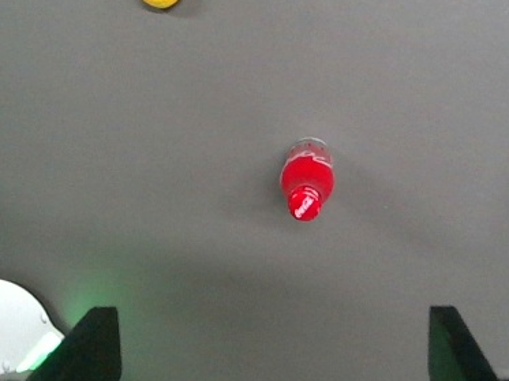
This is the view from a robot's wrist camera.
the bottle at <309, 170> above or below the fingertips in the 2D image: above
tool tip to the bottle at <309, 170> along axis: 12.9 inches
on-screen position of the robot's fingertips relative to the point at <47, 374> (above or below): above
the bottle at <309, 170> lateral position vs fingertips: 0.6 inches right
